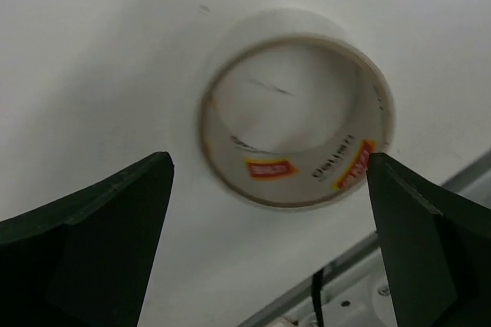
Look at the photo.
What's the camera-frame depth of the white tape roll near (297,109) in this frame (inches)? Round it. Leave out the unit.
8
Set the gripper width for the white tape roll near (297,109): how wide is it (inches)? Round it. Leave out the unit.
3
